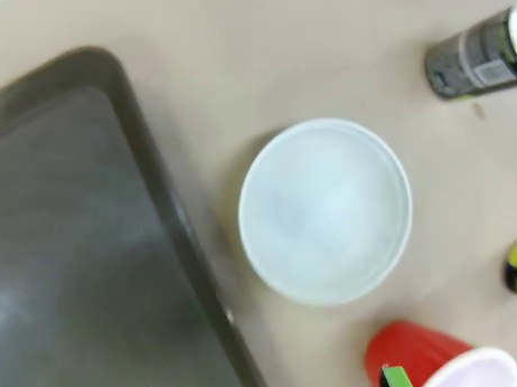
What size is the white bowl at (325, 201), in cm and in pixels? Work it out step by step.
True size: about 13.6 cm
Opposite edges: (325, 119), (325, 304)
Size in pixels = 304 - 119 = 185 px
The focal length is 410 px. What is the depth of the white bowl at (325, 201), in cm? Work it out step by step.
Depth = focal length * true size / size in pixels = 410 * 13.6 / 185 = 30.1 cm
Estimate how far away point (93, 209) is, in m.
0.26
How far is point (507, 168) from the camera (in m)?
0.35
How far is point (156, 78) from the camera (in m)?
0.26
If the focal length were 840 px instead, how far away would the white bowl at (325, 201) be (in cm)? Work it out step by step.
Depth = focal length * true size / size in pixels = 840 * 13.6 / 185 = 61.8 cm
